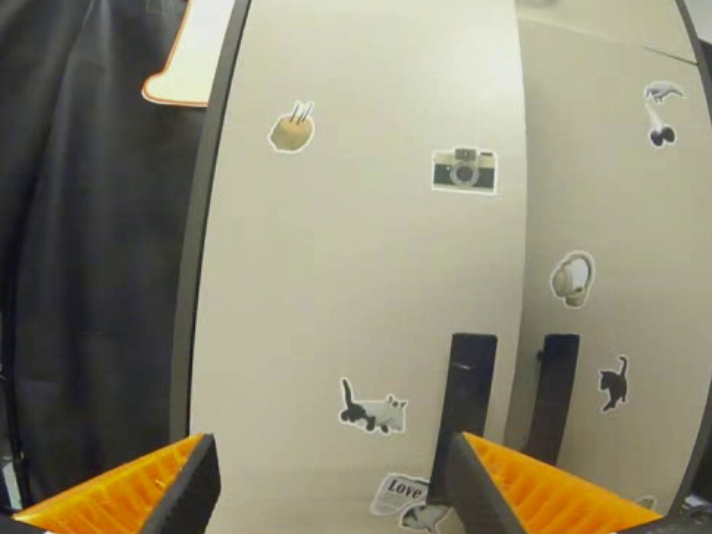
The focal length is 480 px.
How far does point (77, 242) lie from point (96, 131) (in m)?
0.235

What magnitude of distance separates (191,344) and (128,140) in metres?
0.594

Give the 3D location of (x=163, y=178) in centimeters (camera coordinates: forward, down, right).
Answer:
(74.0, -16.9, -32.8)

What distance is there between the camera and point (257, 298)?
323 mm

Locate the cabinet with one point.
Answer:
[353, 361]

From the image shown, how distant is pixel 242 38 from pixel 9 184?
0.540m

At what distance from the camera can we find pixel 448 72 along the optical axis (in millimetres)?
319

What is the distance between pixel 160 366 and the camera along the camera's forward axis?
72.2 cm

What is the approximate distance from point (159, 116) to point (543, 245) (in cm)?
69.0

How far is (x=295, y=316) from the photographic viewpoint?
0.318 m

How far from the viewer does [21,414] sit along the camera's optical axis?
2.064ft

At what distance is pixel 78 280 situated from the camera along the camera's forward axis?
0.701m

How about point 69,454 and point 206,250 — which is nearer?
point 206,250

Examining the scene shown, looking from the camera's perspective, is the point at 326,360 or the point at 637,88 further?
the point at 637,88

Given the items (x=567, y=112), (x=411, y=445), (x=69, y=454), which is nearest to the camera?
(x=411, y=445)

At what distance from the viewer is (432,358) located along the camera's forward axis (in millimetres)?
303

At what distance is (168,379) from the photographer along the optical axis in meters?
0.722

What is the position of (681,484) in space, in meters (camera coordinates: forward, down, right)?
(0.340, 0.258, 0.331)
